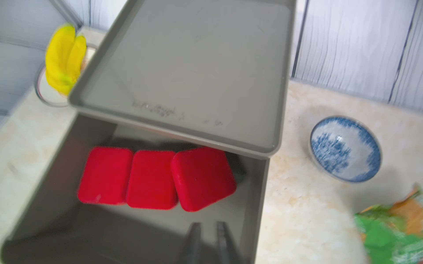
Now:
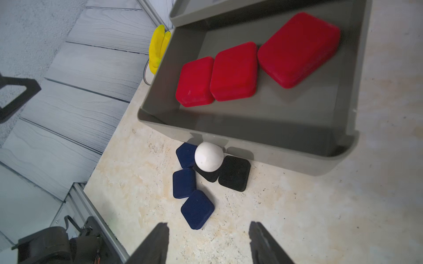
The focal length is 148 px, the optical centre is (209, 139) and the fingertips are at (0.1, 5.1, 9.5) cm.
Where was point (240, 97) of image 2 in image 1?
[158, 208]
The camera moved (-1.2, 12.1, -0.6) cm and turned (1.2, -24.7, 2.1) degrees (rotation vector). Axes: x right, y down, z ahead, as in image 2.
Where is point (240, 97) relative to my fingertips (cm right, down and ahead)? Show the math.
Match in image 1: (158, 208)
Lens distortion: small
Without the rotation = (158, 208) rotated by (-1.2, 24.7, -2.1) degrees = (226, 209)
Shift in y = 209 − 97 = 112 px
Pixels from centre = 209 − 139 = 70 px
Depth = (focal length × move down − pixels from centre × move ahead) ÷ shift = (148 × 12.1 − 70 × (-0.6)) ÷ 112 = (1790.8 − (-42)) ÷ 112 = 1832.8 ÷ 112 = 16.4 cm
Right of the camera ≈ 3.4 cm
Down from the camera ≈ -4.3 cm
Offset = (right, down, depth) − fingertips = (3.4, -4.3, 16.4) − (0.1, 5.1, 9.5) = (3.3, -9.4, 6.9) cm
Between the fingers? no
